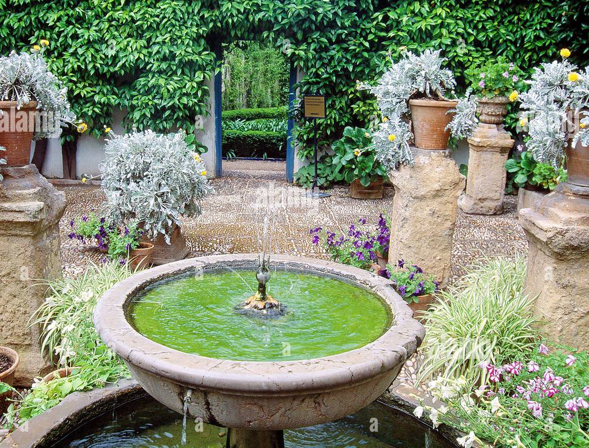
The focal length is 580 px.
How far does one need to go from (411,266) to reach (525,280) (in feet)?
3.40

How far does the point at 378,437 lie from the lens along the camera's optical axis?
129 inches

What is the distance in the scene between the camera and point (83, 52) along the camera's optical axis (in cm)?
932

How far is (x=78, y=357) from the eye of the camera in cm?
356

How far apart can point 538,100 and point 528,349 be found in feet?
5.04

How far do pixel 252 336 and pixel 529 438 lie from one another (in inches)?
54.8

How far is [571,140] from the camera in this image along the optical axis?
3.47 m

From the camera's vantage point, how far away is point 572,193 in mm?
3477

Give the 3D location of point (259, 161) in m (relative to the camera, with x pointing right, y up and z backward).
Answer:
(-0.88, 1.56, -14.56)

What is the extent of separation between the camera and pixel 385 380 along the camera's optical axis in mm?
2313

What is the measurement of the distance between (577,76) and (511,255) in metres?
3.40

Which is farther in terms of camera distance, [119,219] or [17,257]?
[119,219]

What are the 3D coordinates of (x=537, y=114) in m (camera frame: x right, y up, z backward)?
(1.52, 0.68, -3.65)

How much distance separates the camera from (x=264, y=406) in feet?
6.86

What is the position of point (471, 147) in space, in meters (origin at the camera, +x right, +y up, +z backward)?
(2.55, 1.11, -8.42)

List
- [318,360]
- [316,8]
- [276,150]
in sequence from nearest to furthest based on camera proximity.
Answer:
[318,360] → [316,8] → [276,150]

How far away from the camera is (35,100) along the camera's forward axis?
3.82 metres

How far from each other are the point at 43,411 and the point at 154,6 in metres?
7.84

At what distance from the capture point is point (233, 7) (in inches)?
364

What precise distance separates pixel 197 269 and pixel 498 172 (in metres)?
6.08

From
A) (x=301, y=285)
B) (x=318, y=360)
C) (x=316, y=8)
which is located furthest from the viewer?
(x=316, y=8)

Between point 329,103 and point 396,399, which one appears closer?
point 396,399

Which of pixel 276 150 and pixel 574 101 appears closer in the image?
pixel 574 101
